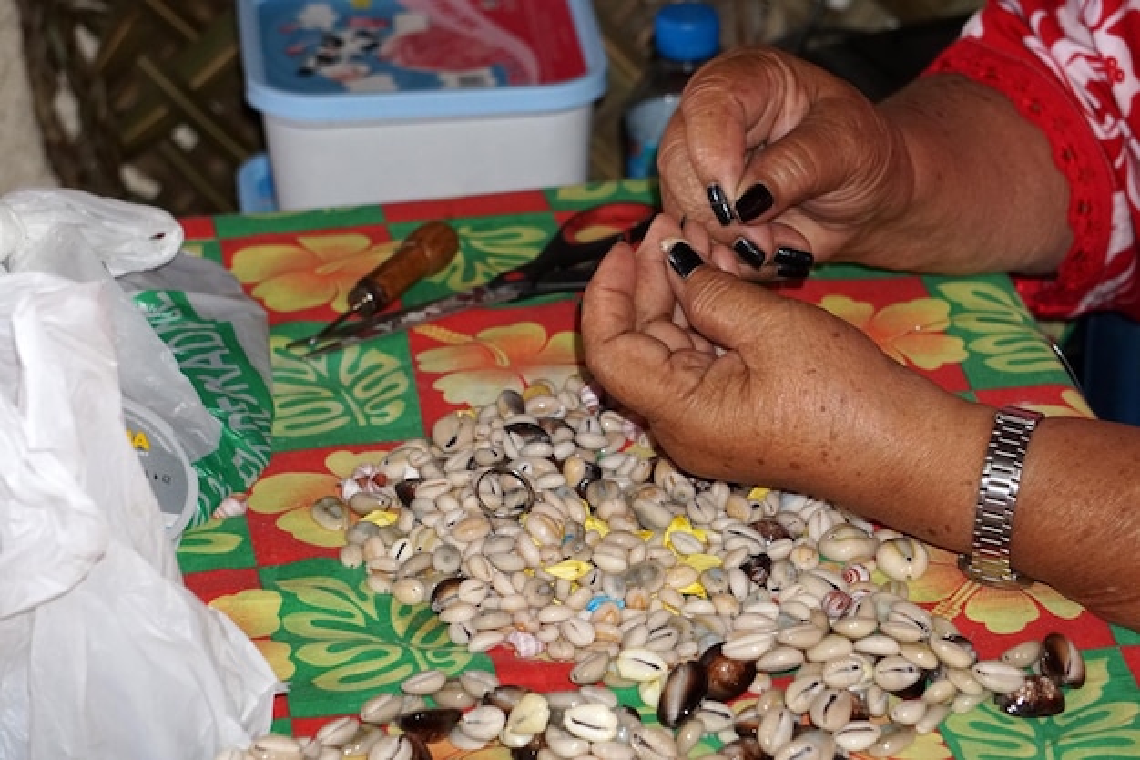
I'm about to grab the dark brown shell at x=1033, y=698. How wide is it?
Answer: About 1.5cm, judging by the image.
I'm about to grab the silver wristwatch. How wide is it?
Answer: About 1.5cm, judging by the image.
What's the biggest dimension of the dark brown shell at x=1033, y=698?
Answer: Looks like 2.4cm.
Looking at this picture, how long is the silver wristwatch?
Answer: I make the silver wristwatch about 6.7cm.
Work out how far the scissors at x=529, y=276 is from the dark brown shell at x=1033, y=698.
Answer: 31.3cm
